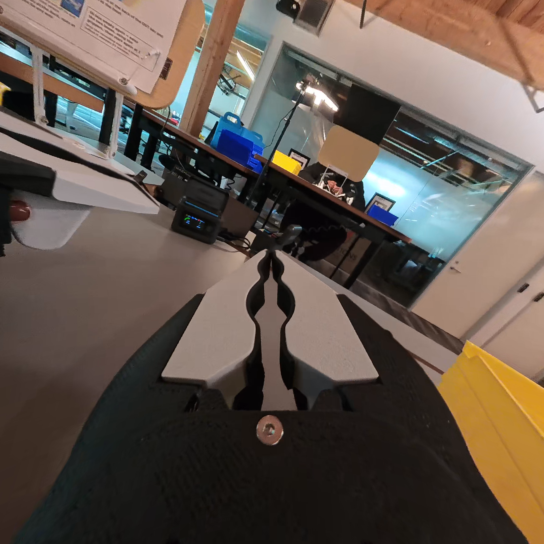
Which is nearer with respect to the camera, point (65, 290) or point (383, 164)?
point (65, 290)

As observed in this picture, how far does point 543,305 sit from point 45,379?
5.11 meters

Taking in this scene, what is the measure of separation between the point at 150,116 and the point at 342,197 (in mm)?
1616

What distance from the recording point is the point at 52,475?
0.10m

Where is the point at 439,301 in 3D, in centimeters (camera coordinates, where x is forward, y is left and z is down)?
(363.0, -266.6, 47.1)

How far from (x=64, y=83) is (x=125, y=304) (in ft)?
2.17

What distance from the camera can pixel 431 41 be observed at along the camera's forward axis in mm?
2830

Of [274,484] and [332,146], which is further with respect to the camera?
[332,146]

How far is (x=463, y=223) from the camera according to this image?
3.33 meters

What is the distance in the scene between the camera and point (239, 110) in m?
3.98

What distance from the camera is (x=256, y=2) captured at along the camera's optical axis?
3.15m

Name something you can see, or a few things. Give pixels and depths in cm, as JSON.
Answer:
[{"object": "paper stand", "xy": [112, 59], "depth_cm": 42.2}, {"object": "lit screen", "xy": [200, 220], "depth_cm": 38.0}, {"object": "table", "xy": [88, 294], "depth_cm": 19.2}]

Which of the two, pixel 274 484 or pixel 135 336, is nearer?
pixel 274 484

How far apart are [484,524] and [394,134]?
4.21 metres

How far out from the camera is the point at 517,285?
10.842 ft

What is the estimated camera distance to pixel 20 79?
486mm

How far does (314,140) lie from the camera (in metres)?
3.58

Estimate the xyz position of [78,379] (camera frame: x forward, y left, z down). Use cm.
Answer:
(13.7, 11.6, 6.5)
